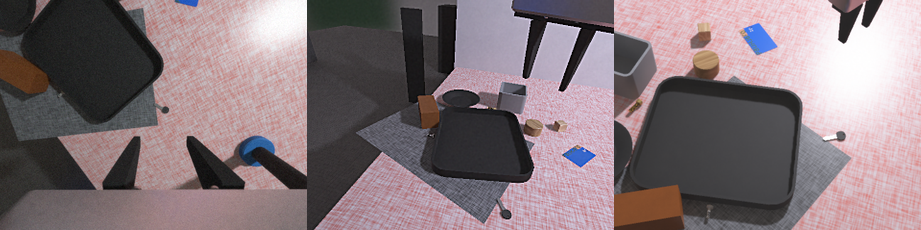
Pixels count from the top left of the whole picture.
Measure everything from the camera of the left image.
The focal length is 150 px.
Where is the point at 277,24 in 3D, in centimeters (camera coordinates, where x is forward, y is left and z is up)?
(34.8, -29.6, 21.7)

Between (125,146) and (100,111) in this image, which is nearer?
(100,111)

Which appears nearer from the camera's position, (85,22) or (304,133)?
(85,22)

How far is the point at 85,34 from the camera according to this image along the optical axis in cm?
36.4

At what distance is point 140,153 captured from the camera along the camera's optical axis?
0.446m

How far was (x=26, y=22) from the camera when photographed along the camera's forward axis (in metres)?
0.350

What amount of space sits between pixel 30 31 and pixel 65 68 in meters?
0.106

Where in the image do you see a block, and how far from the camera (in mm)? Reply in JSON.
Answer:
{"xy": [23, 73], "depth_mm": 340}

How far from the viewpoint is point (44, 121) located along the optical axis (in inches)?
16.89

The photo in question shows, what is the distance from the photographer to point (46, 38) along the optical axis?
1.214 feet

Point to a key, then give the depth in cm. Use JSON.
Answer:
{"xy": [163, 108], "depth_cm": 40.5}

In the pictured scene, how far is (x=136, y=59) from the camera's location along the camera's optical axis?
0.375 metres

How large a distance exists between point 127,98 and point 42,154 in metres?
1.218

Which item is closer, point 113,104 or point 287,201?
point 287,201

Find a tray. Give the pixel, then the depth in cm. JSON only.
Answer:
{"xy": [93, 54], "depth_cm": 37.5}

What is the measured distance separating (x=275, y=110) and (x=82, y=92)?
1.743 feet

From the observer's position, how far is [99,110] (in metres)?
0.412

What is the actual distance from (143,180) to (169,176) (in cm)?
8.6

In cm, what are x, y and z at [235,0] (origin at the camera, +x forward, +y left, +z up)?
(33.9, -19.1, 26.6)

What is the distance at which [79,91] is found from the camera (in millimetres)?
401
